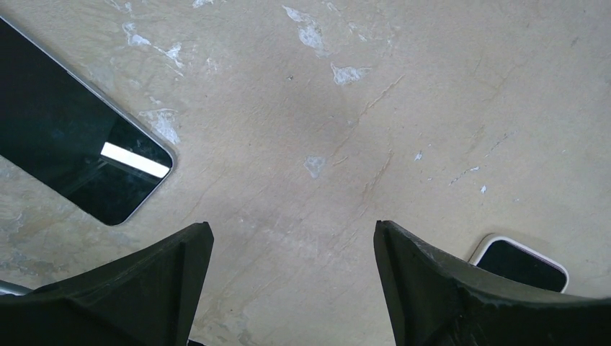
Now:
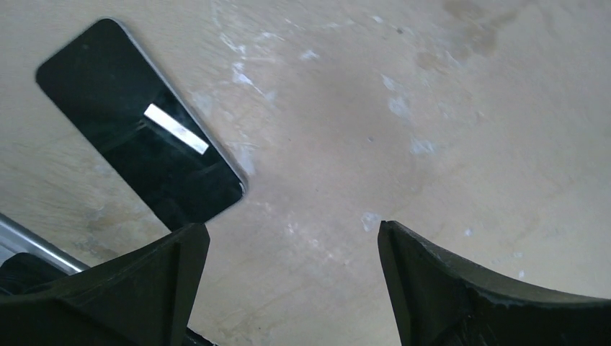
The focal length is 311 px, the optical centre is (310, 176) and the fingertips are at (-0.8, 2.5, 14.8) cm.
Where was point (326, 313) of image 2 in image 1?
[297, 276]
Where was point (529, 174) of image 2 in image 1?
[461, 82]
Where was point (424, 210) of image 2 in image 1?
[367, 142]
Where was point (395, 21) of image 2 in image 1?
out of view
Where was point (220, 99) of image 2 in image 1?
[120, 66]
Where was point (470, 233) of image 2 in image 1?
[421, 156]
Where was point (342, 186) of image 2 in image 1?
[275, 134]
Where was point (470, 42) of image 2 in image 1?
out of view
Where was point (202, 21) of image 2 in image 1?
out of view
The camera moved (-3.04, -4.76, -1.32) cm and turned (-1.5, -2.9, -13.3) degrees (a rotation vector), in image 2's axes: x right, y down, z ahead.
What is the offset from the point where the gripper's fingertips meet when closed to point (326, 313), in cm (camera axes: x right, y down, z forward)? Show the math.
In image 1: (297, 276)
Lens distortion: small
Without the rotation = (297, 276) rotated by (1.5, 2.9, 13.3) degrees = (291, 263)
Shift in y = 263 - 313 = -50 px
Pixels from centre = 263 - 176 = 87 px
Depth = (focal length * move down - pixels from centre * move ahead) / shift = (311 * (-4.76) - 87 * (-1.32)) / (-50) = (-1480.36 - (-114.84)) / (-50) = -1365.52 / (-50) = 27.3 cm
Right of the camera ≈ 1.5 cm
Down from the camera ≈ 12.1 cm
Offset = (right, down, depth) - fingertips = (1.5, 12.1, 27.3) - (-0.8, 2.5, 14.8) = (2.3, 9.6, 12.5) cm
Would closing now pinch that exact spot? no
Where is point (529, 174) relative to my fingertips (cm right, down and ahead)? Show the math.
In image 1: (461, 82)
Lens distortion: small
Without the rotation = (461, 82) rotated by (1.5, 2.9, 13.3) degrees = (501, 111)
Shift in y = 111 - 174 = -63 px
Pixels from centre = 111 - 176 = -65 px
Depth = (focal length * move down - pixels from centre * move ahead) / shift = (311 * (-4.76) - (-65) * (-1.32)) / (-63) = (-1480.36 - 85.8) / (-63) = -1566.16 / (-63) = 24.9 cm
Right of the camera ≈ 17.8 cm
Down from the camera ≈ -0.1 cm
Offset = (right, down, depth) - fingertips = (17.8, -0.1, 24.9) - (-0.8, 2.5, 14.8) = (18.6, -2.6, 10.1) cm
Would closing now pinch that exact spot? no
